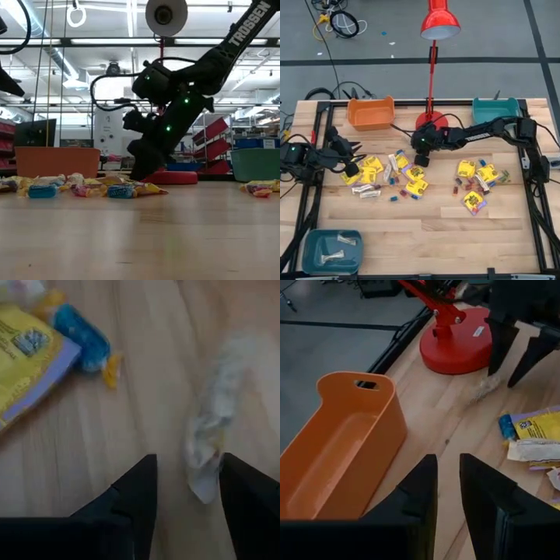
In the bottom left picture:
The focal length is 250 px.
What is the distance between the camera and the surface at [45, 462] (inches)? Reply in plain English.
The estimated depth of the surface at [45, 462] from the camera is 4.2in.
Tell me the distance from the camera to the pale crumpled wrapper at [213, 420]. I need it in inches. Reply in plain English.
From where the picture was taken, the pale crumpled wrapper at [213, 420] is about 4.6in away.
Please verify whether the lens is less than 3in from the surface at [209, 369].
No.
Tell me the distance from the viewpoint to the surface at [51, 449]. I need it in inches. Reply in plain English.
The image puts the surface at [51, 449] at a depth of 4.3in.
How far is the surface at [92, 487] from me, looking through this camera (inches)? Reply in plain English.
The surface at [92, 487] sits 4.2in from the camera.
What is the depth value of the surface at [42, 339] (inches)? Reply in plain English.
Relative to the camera, the surface at [42, 339] sits at a depth of 4.4in.
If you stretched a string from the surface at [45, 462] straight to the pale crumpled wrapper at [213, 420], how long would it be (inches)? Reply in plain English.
The direct distance between the surface at [45, 462] and the pale crumpled wrapper at [213, 420] works out to 3.0in.
